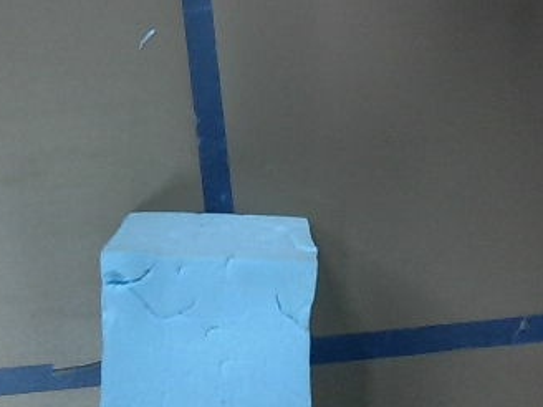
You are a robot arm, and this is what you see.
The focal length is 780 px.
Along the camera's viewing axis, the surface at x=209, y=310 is 22.2 cm out.
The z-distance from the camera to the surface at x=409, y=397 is 29.8 cm.
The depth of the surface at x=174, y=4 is 25.7 cm.
